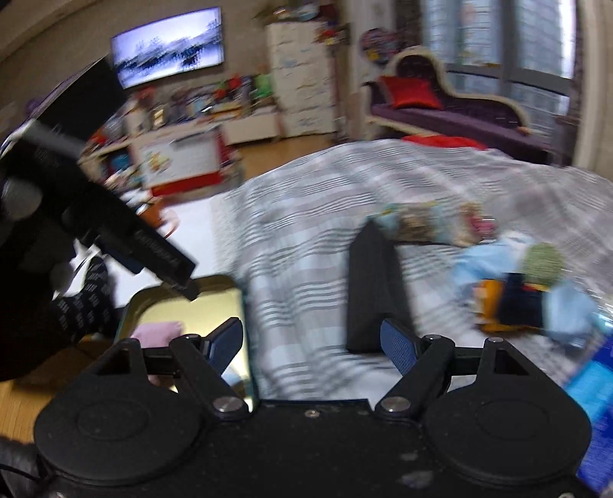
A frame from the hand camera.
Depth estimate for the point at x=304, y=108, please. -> 260.6 cm
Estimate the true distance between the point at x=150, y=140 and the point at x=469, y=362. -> 285.3 cm
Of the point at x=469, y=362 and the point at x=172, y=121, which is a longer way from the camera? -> The point at x=172, y=121
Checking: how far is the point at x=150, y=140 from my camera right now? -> 219.1 cm
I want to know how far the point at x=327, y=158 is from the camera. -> 68.4 cm
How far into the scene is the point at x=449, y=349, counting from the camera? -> 8.2 cm
